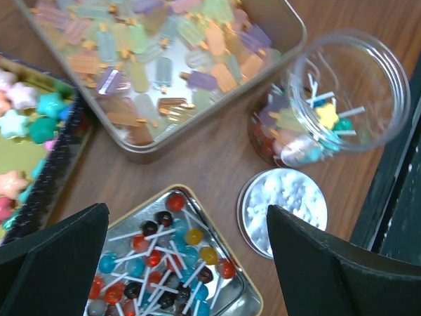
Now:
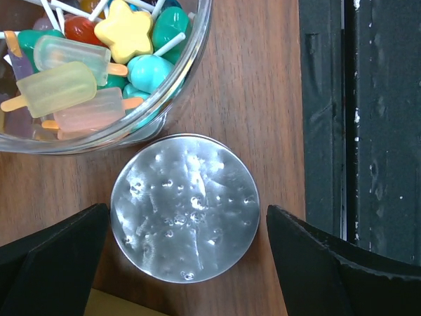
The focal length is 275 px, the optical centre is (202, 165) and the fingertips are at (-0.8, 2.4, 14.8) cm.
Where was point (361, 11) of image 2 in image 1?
[410, 173]
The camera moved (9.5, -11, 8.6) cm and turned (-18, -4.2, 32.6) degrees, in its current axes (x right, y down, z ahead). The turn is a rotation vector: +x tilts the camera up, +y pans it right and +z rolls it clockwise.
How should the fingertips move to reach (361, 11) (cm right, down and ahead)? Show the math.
Same point in image 1: (410, 173)
Lens distortion: small
Without the rotation = (410, 173) rotated by (18, 4.2, -32.6) degrees = (409, -58)
Shift in y = -58 − 11 = -69 px
Pixels from centre = -58 − 165 = -223 px
Depth = (focal length × move down − pixels from centre × move ahead) ÷ shift = (275 × (-11) − (-223) × 8.6) ÷ (-69) = (-3025 − (-1917.8)) ÷ (-69) = -1107.2 ÷ (-69) = 16.0 cm
Right of the camera ≈ 9.5 cm
Down from the camera ≈ -9.2 cm
Offset = (right, down, depth) − fingertips = (9.5, -9.2, 16.0) − (-0.8, 2.4, 14.8) = (10.3, -11.6, 1.2) cm
Between the fingers? no
